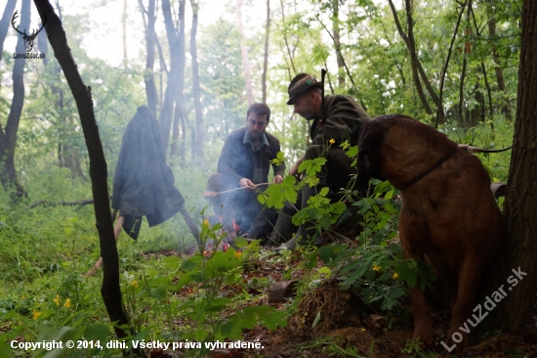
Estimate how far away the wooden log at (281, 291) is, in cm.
329.9
